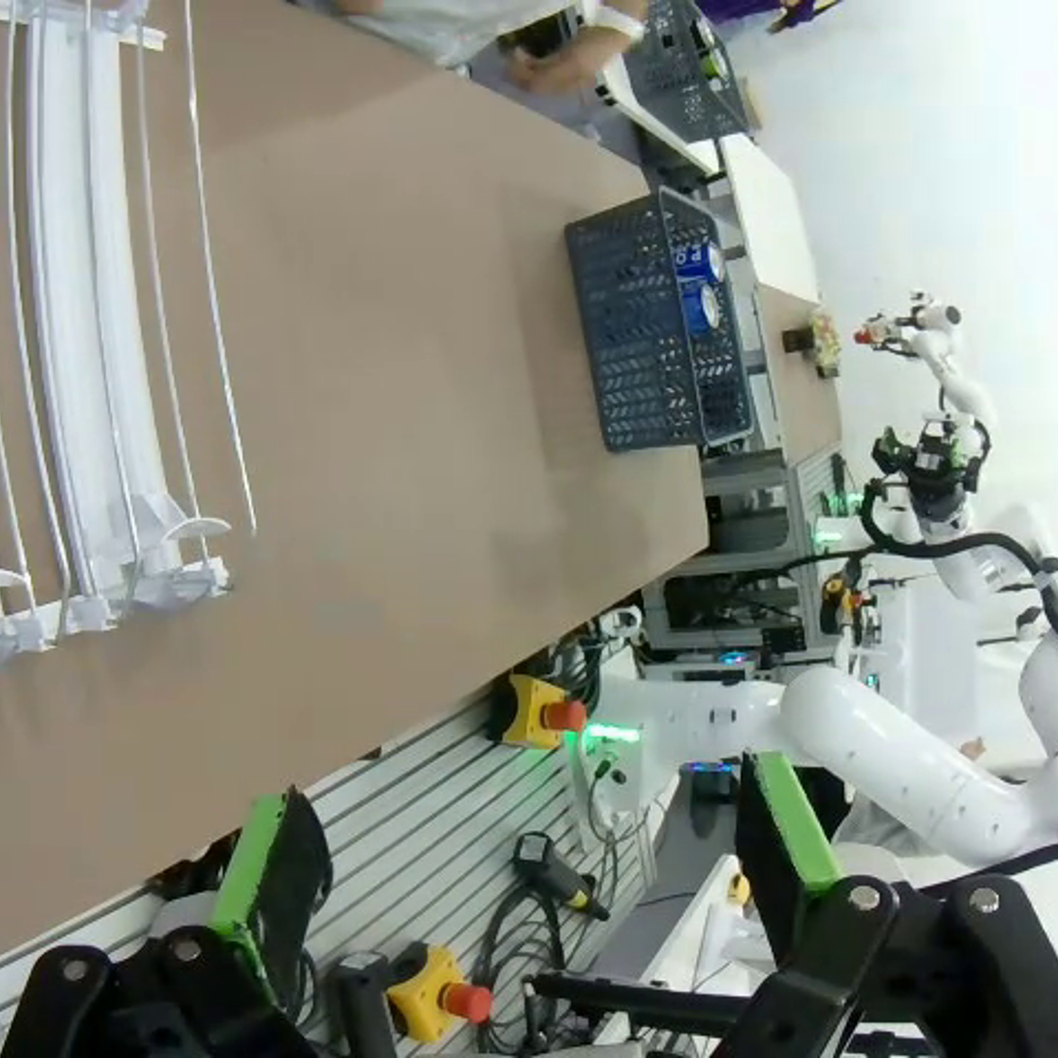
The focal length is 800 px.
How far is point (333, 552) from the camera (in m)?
0.56
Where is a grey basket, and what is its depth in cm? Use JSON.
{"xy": [673, 386], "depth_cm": 85.8}
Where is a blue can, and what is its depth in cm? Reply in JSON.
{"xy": [702, 258], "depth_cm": 94.3}
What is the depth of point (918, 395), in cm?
324.0
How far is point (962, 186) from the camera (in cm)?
289.2
